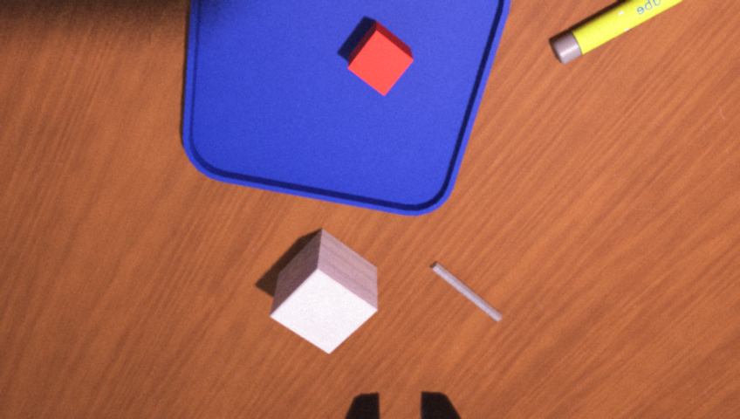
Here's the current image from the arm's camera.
<question>Is the closest approach of the TCP's axis to the tray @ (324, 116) within 0.03 metres? Answer yes or no.</question>
<answer>No</answer>
<question>How far is the driver bit from where the fingertips are (m)? Roughly is fine. Tell me briefly.</question>
<answer>Around 0.33 metres to the driver bit.</answer>
<question>how far sideways is the marker from the tool tip
Report lengths in m. Roughly is fine. Answer in a sentence.</question>
<answer>It comes to 0.14 metres to the right.</answer>
<question>How far ahead of your fingertips is the cube @ (325, 292), counting only the way the gripper faces (m)? Roughly is fine. Tell me briefly.</question>
<answer>0.22 metres from the fingertips.</answer>
<question>How far away from the fingertips is the cube @ (380, 58) (m)? Roughly is fine. Tell me briefly.</question>
<answer>About 0.25 metres from the cube @ (380, 58).</answer>
<question>Determine whether the cube @ (325, 292) is positioned to the right of the gripper in the frame. Answer yes or no.</question>
<answer>No</answer>
<question>gripper has to go right for pixel (545, 188)? Answer yes or no.</question>
<answer>Yes</answer>
